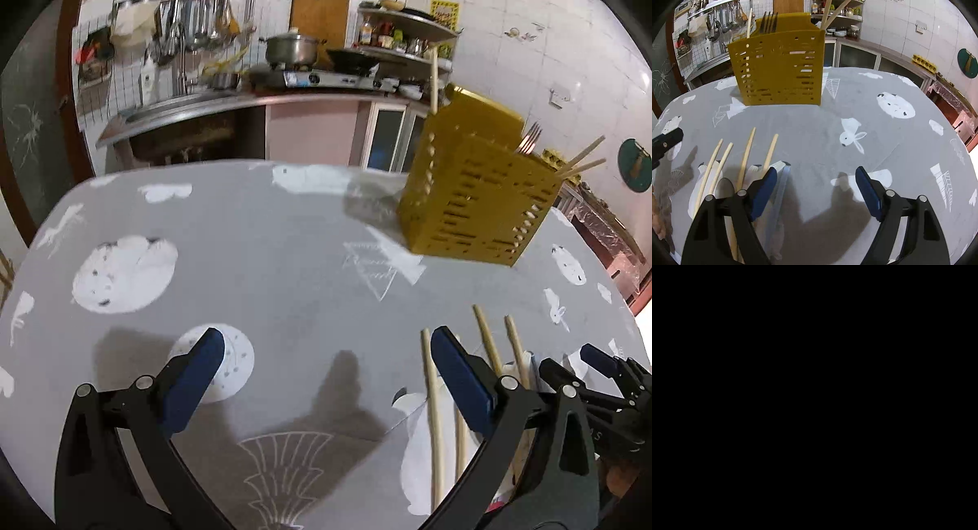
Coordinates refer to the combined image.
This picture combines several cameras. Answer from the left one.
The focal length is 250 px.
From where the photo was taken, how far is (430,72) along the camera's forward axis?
1.365 m

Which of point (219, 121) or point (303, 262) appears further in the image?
point (219, 121)

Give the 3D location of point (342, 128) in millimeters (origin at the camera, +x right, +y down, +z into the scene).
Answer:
(78, -651, 1140)

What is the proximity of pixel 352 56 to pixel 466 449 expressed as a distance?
1.484 metres

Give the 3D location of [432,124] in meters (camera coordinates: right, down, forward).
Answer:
(0.098, -0.124, 0.193)

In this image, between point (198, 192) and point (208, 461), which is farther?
point (198, 192)

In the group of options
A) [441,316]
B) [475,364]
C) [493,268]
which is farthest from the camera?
[493,268]

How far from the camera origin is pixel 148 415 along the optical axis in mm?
48

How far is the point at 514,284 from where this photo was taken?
223 mm

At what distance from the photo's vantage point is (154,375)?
122 mm

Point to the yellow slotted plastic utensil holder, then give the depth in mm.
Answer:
(473, 196), 188 mm

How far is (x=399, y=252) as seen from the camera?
232 mm

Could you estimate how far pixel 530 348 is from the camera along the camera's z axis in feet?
0.546

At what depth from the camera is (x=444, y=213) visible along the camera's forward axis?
0.671 feet

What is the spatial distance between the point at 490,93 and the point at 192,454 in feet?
6.762

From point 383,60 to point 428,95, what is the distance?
61.0 cm

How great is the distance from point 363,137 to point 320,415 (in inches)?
52.34

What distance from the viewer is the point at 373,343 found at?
6.47 inches
